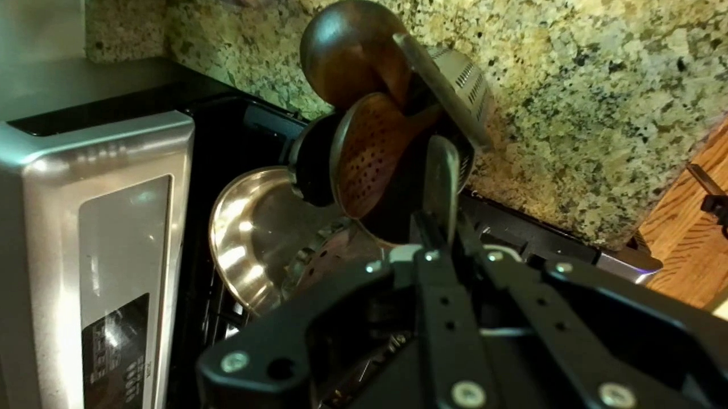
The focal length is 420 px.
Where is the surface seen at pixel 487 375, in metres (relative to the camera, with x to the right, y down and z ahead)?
(0.021, 0.030, 0.074)

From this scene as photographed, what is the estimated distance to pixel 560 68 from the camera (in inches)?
16.90

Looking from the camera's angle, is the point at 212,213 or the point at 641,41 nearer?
the point at 641,41

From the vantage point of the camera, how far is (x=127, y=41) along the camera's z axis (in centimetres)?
51.9

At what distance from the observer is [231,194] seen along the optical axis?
55.1 cm

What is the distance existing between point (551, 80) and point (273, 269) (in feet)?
1.430

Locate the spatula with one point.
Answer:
[442, 175]

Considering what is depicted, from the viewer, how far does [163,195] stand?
0.470 m

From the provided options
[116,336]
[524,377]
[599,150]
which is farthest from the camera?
[116,336]

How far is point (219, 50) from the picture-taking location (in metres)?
0.551

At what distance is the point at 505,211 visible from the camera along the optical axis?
1.593 feet

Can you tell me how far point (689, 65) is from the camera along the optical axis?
39.4 cm

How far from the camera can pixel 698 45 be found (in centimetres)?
38.6

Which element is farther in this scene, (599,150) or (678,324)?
(599,150)

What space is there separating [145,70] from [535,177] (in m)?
0.500

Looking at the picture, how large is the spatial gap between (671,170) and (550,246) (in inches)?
5.62

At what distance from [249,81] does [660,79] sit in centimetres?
46.6

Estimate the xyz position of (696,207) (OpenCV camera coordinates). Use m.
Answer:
(1.027, 0.005, 1.303)
